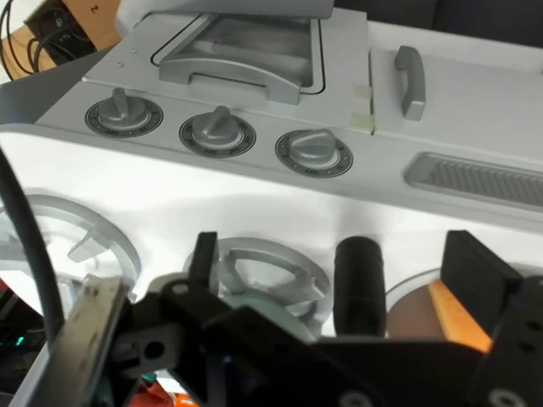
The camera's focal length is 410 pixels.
**Checking: how far is the bottle at <359, 288> from my camera right now, in inches?**
Close to 10.8in.

**please estimate depth for the spot at pixel <2, 98>
Answer in inches.**
Around 13.9in.

**How far is the sponge at <456, 317> from me, looking through this camera, in inches?**
That's 11.8in.

